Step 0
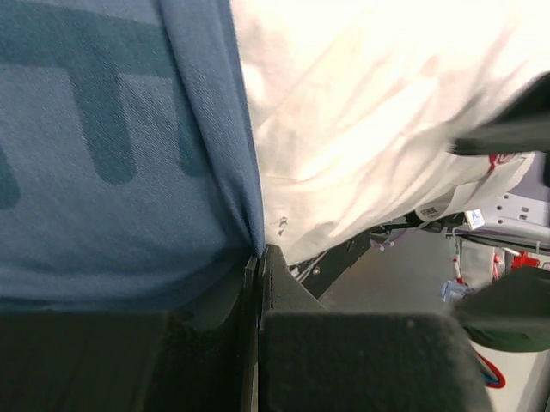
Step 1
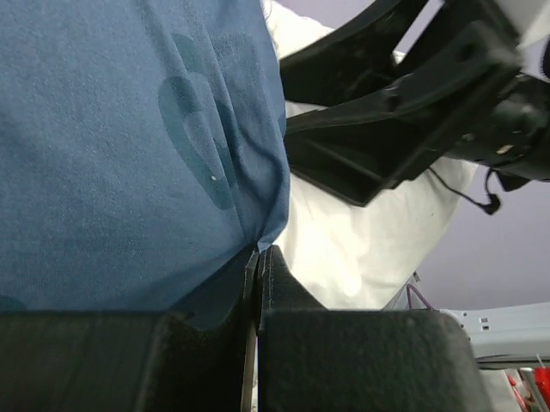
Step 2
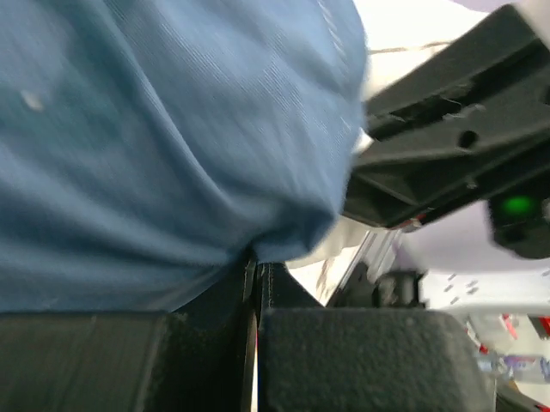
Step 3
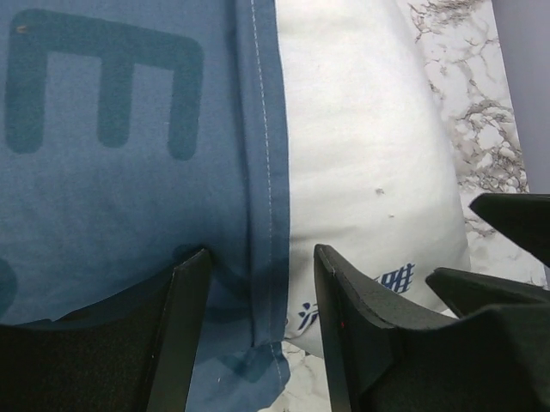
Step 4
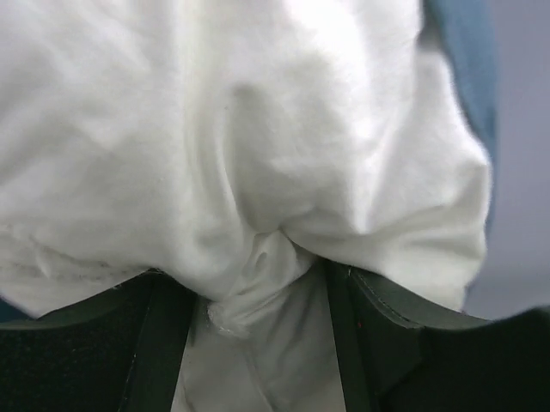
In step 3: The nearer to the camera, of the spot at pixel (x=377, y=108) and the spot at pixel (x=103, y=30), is the spot at pixel (x=103, y=30).
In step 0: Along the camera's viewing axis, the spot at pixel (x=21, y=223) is 107 millimeters out.
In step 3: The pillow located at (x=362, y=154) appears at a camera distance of 159 millimeters.
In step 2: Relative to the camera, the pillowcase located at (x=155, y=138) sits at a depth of 83 millimeters.
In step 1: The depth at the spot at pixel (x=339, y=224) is 194 millimeters.
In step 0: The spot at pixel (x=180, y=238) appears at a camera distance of 130 millimeters.
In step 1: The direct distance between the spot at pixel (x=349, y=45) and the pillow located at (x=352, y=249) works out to 115 millimeters.
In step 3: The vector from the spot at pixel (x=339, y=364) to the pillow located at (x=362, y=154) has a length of 97 millimeters.
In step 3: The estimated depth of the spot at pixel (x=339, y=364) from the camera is 95 millimeters.
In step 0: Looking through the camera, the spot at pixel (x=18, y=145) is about 101 millimeters away.
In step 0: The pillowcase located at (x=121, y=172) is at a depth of 116 millimeters.
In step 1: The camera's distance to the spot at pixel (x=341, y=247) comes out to 191 millimeters.
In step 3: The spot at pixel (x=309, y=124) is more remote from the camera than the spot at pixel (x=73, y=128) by 30 millimeters.
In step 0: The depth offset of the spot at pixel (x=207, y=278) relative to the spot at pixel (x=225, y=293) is 55 millimeters.
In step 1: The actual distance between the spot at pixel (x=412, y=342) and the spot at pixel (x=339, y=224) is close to 164 millimeters.
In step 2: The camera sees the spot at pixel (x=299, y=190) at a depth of 98 millimeters.
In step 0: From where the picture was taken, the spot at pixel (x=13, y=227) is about 107 millimeters away.
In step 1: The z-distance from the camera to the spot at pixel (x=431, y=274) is 798 millimeters.
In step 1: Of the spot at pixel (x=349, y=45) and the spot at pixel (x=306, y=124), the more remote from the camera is the spot at pixel (x=349, y=45).
